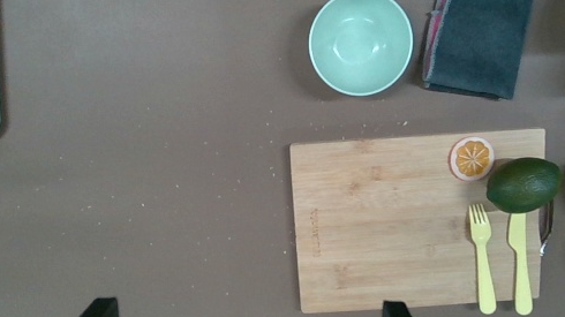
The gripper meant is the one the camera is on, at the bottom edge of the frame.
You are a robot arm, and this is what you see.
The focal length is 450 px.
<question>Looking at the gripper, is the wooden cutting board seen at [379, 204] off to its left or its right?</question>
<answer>Right, as far as I can tell.</answer>
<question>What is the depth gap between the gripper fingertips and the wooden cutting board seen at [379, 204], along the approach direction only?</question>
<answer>Approx. 41.7cm.</answer>
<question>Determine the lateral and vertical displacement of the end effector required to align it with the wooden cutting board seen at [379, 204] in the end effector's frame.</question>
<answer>Move the gripper 14.0cm to the right and 6.1cm down.</answer>
